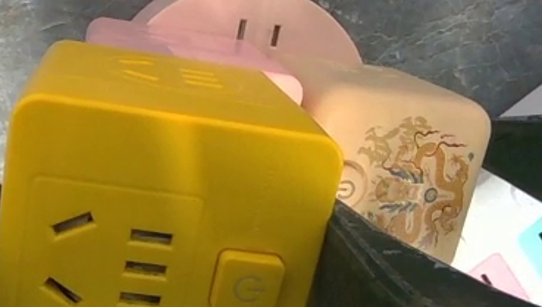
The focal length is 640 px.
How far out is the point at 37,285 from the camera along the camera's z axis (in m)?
0.108

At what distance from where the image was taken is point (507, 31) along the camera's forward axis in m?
0.287

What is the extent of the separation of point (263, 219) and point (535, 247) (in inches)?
8.12

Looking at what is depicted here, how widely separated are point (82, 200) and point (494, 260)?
22.0 cm

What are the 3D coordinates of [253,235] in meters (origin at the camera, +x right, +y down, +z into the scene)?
(-0.004, 0.014, 0.115)

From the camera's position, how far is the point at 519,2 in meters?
0.284

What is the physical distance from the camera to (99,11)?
23.5cm

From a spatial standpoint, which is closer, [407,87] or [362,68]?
[407,87]

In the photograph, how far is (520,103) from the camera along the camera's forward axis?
0.967 feet

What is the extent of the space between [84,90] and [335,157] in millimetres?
45

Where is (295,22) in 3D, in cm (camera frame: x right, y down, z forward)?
(0.8, -4.7, 23.3)

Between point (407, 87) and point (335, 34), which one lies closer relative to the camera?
point (407, 87)

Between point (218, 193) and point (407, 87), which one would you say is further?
point (407, 87)

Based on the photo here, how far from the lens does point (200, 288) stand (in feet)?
0.379

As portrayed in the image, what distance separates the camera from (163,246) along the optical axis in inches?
4.39

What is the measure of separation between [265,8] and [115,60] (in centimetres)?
10.2

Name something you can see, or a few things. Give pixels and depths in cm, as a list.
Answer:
- yellow cube plug [157,232]: 11.0 cm

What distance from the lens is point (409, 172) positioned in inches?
7.54
